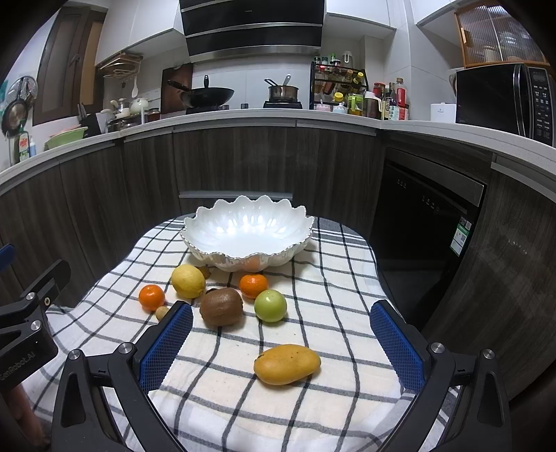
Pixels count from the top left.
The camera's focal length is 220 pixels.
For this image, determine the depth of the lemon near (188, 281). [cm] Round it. 31
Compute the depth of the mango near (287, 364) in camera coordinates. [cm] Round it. 20
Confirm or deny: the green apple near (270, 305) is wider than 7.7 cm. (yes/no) No.
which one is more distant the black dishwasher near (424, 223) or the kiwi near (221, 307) black dishwasher
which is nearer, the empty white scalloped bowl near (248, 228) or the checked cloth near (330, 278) checked cloth
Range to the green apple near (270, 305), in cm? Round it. 29
